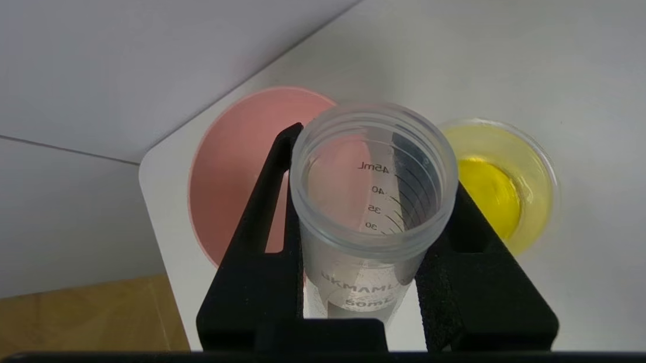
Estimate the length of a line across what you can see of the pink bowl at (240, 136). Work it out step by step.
Physical span: about 13.1 cm
Edge pixels: (192, 225), (293, 87)
Span in the image = sqrt((293 - 192)^2 + (225 - 87)^2) = 171 px
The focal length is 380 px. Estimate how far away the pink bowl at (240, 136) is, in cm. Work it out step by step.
Distance from the camera = focal length * physical span / span in the image = 380 * 13.1 / 171 = 29.1 cm
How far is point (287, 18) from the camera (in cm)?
33.3
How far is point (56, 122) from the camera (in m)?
0.309
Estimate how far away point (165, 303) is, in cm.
128.3
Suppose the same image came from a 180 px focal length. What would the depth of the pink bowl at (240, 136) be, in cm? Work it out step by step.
Distance from the camera = focal length * physical span / span in the image = 180 * 13.1 / 171 = 13.8 cm
